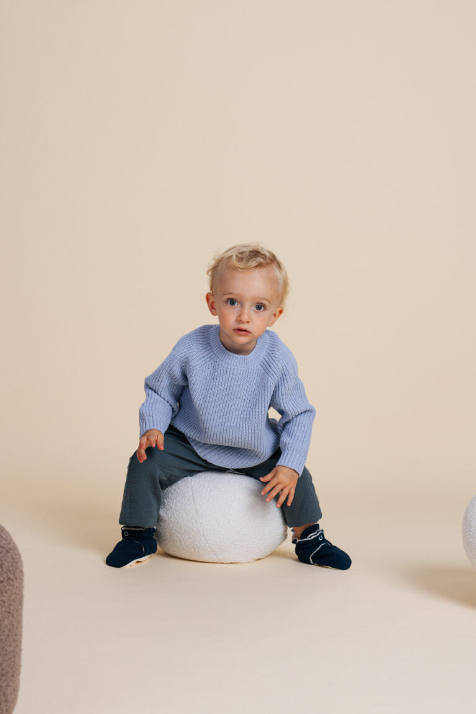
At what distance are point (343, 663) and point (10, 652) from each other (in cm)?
88

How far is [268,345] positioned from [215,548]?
2.63ft

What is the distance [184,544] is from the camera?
3072mm

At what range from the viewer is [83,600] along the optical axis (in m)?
2.57

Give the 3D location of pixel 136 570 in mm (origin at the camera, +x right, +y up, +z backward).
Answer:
(-364, -761, -2957)

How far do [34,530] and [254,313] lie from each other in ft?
4.44

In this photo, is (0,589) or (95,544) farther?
(95,544)

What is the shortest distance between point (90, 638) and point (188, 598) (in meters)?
0.46

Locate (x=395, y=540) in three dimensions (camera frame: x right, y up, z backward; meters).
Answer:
(0.66, -0.77, -3.48)

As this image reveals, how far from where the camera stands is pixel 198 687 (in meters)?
1.92

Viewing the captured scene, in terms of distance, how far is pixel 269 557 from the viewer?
10.7 feet

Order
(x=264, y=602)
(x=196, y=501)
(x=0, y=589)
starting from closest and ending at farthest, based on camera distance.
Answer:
(x=0, y=589)
(x=264, y=602)
(x=196, y=501)

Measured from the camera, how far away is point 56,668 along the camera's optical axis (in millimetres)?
2006

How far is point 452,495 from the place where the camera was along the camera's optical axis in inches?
172

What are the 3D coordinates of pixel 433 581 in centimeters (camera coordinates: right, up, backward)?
(67, -77, -286)

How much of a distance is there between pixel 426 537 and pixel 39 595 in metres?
1.71

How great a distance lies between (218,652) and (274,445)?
1196 millimetres

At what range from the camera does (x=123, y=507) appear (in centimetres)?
312

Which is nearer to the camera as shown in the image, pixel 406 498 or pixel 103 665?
pixel 103 665

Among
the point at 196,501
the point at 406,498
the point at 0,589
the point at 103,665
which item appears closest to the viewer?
the point at 0,589

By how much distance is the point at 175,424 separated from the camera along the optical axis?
129 inches

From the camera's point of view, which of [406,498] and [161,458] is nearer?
[161,458]

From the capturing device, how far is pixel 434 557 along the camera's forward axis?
3201 mm
